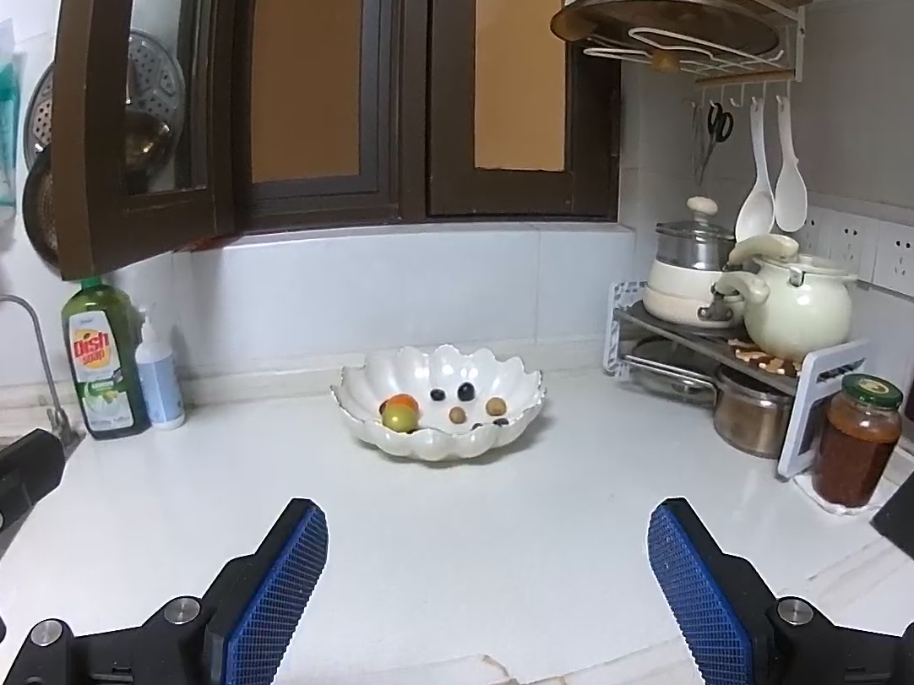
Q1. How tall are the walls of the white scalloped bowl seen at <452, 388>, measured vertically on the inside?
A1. 5.8 centimeters

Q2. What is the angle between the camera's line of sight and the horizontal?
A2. 18°

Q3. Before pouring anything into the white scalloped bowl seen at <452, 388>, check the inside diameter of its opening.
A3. 26.7 centimeters

